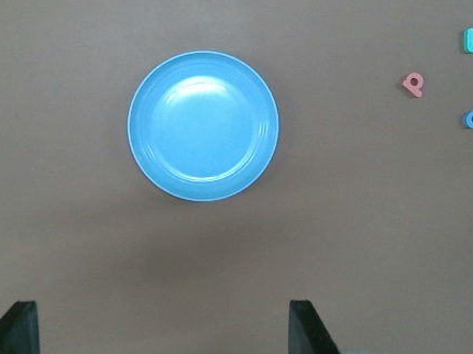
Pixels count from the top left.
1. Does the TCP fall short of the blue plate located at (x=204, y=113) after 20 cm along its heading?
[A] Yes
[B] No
A
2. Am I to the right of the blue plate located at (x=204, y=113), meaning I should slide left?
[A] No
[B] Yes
A
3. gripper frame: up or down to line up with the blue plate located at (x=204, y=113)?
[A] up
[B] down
A
